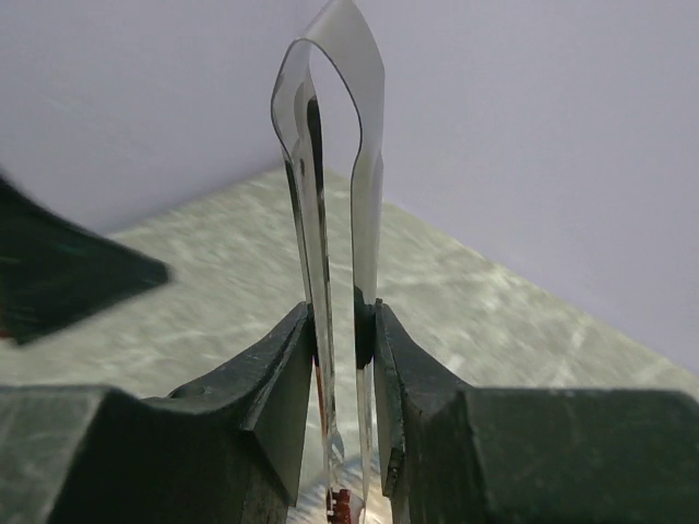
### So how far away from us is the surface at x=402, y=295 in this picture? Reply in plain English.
By my estimate, the surface at x=402, y=295 is 531 mm from the camera.

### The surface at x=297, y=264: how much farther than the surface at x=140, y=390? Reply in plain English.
Measured from the camera, the surface at x=297, y=264 sits behind the surface at x=140, y=390 by 151 mm.

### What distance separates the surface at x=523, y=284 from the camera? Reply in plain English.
The surface at x=523, y=284 lies at roughly 554 mm from the camera.

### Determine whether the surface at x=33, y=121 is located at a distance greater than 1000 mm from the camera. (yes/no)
No.

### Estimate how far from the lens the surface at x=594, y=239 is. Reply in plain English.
The depth of the surface at x=594, y=239 is 484 mm.

